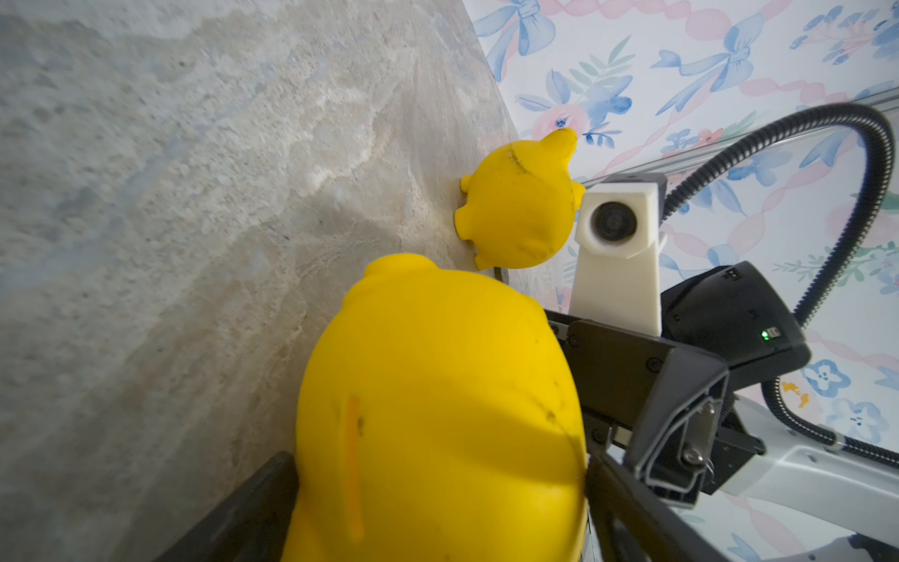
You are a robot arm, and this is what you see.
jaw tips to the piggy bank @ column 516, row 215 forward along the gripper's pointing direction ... 19 cm
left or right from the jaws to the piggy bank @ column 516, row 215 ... right
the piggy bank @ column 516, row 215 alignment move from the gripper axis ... 6 cm right, 2 cm up
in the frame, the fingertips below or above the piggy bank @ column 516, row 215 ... below
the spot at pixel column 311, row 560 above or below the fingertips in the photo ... below
